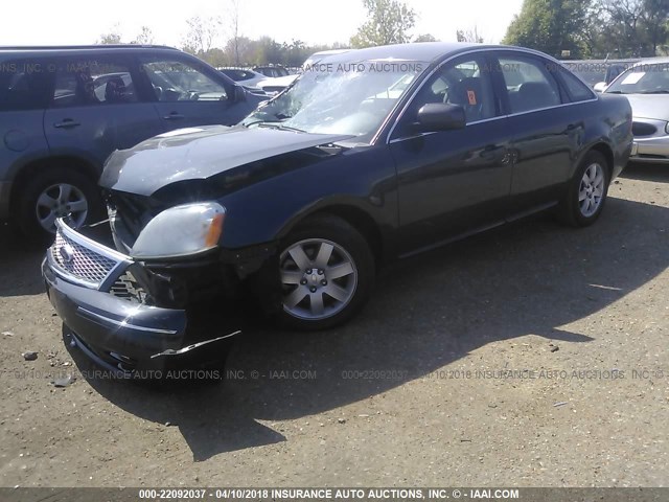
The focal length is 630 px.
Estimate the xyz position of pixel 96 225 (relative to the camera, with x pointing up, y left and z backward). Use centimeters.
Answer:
(16, 151, -398)

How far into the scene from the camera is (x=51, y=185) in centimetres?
583

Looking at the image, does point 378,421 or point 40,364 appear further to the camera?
point 40,364

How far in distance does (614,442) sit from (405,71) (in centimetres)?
287

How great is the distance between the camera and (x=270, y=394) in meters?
3.31

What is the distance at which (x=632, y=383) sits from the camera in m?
3.32

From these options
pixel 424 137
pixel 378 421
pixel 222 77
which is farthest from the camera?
pixel 222 77

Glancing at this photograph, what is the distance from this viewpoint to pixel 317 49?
5125cm

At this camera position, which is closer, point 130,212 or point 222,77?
point 130,212

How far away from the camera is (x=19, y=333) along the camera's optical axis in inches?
164

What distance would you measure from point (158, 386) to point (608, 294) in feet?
10.3

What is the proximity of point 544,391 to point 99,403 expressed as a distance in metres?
2.33

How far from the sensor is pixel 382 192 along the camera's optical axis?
4016 millimetres

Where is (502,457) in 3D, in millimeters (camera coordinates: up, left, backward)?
(-909, -739, -2758)

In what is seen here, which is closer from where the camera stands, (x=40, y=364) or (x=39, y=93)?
(x=40, y=364)

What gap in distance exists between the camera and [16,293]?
4.89 metres

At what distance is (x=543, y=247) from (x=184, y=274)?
344cm

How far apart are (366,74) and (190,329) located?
2.58 m

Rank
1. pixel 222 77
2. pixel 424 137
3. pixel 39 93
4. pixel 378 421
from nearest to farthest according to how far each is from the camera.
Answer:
pixel 378 421 < pixel 424 137 < pixel 39 93 < pixel 222 77

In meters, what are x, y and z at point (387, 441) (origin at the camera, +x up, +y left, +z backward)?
(-0.88, -0.24, -2.89)

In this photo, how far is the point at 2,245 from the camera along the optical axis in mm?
6254

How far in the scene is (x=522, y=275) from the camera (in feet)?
15.8

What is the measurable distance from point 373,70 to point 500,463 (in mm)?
3066
